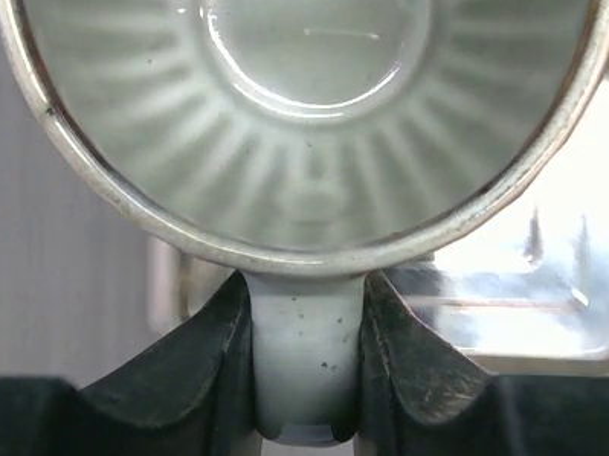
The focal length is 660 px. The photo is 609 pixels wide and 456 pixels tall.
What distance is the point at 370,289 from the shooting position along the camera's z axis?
12.3 cm

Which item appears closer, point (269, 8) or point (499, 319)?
point (269, 8)

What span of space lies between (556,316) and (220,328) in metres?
0.264

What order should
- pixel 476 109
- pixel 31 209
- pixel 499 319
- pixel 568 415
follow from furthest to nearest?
pixel 31 209 → pixel 499 319 → pixel 476 109 → pixel 568 415

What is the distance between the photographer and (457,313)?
33.3 centimetres

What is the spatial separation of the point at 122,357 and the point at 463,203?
0.978 feet

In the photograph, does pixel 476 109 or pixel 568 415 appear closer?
pixel 568 415

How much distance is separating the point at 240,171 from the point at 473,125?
45 millimetres

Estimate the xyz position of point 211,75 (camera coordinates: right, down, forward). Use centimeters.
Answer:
(-2.0, -3.2, 13.8)

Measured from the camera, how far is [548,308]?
32.7 centimetres

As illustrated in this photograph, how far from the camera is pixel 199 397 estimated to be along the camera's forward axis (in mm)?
76

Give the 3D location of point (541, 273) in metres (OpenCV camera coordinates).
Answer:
(0.118, 0.023, 0.326)

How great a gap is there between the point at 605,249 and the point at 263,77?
0.794 feet

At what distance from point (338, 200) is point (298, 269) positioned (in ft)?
0.098

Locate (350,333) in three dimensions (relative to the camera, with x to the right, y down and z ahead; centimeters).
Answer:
(0.8, 1.8, 11.1)

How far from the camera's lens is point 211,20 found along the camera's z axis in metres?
0.141

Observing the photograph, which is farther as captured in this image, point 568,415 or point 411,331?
point 411,331

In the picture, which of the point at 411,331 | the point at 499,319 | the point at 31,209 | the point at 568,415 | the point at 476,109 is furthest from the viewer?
the point at 31,209

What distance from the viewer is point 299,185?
0.129 m

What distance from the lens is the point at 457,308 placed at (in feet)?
1.094

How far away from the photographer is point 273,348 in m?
0.111

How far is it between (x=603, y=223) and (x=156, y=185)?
27.0 centimetres

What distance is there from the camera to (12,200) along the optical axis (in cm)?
36.7
